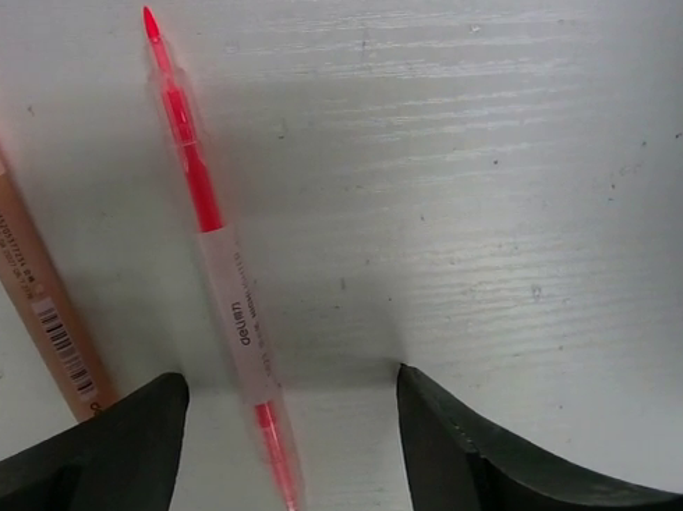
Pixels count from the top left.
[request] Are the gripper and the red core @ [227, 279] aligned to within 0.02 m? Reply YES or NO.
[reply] NO.
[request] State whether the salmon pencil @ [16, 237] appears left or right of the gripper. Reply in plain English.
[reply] To center on the salmon pencil @ [16, 237], the arm must translate left.
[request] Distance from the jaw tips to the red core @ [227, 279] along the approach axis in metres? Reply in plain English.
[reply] The forward offset of the red core @ [227, 279] from the gripper's fingertips along the tool axis is 0.012 m.
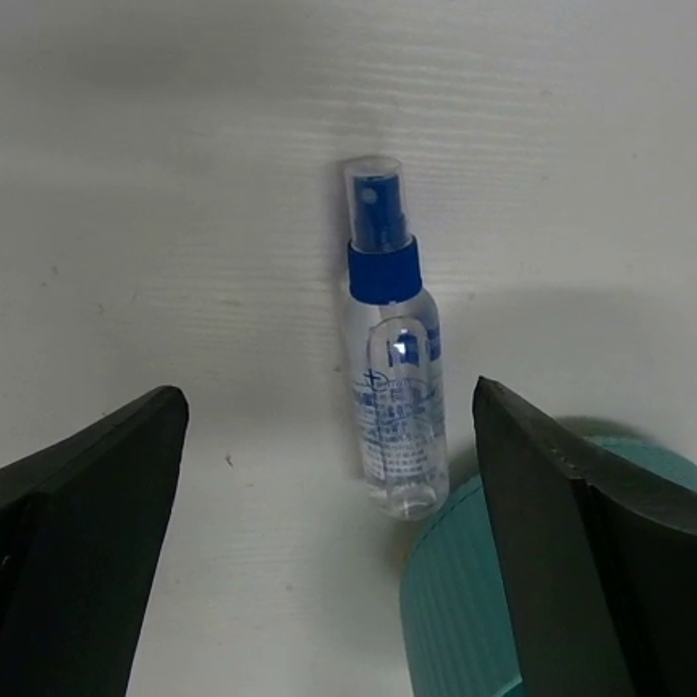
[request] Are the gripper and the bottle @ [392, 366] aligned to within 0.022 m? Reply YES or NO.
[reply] NO.
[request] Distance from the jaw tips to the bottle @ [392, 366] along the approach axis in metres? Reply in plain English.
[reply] The forward offset of the bottle @ [392, 366] from the gripper's fingertips along the tool axis is 0.041 m.
